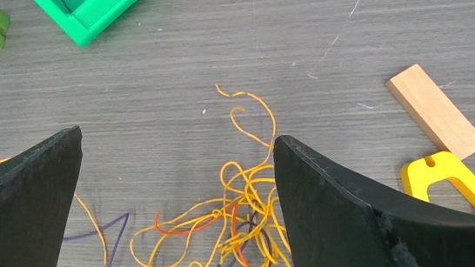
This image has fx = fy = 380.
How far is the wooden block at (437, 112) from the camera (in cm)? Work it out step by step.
Real size: about 2.9 cm
Opposite edges: (421, 127), (450, 101)
Apparent size = sqrt((450 - 421)^2 + (127 - 101)^2) = 39 px
Depth = focal length * real size / apparent size = 380 * 2.9 / 39 = 28.3 cm
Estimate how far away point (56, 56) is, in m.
0.37
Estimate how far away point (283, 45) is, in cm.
33.0
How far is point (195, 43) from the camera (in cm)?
34.5
